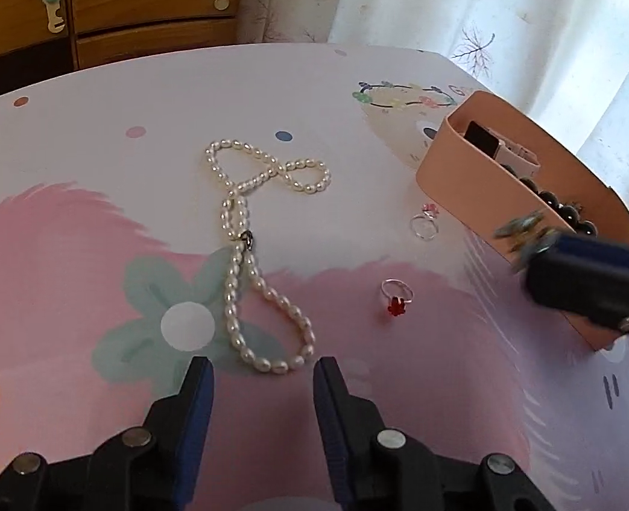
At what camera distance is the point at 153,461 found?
6.7 cm

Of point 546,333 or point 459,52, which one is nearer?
point 546,333

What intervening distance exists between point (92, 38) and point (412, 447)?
753 mm

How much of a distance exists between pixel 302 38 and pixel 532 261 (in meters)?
0.584

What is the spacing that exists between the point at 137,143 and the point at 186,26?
58.9 centimetres

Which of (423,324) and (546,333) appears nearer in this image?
(423,324)

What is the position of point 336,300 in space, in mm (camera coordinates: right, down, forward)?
(10, 19, 160)

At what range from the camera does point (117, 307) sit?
0.428 feet

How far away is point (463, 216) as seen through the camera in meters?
0.214

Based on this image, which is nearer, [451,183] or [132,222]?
[132,222]

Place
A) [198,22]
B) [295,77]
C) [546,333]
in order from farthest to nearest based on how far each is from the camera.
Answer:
[198,22], [295,77], [546,333]

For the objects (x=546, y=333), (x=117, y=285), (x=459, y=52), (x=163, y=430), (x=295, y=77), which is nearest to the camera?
(x=163, y=430)

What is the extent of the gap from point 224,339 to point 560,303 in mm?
120

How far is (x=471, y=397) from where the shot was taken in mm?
148

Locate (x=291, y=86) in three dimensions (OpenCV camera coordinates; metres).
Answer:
(-0.014, -0.130, 0.264)

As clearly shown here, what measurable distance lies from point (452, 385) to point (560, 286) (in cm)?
7.3

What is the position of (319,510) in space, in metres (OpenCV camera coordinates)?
(0.005, 0.087, 0.107)

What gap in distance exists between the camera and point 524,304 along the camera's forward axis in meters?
0.193

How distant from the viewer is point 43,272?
0.128 metres

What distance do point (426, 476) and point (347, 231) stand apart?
133 millimetres

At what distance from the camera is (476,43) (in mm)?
389

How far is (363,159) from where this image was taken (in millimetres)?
227

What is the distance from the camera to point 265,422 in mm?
121
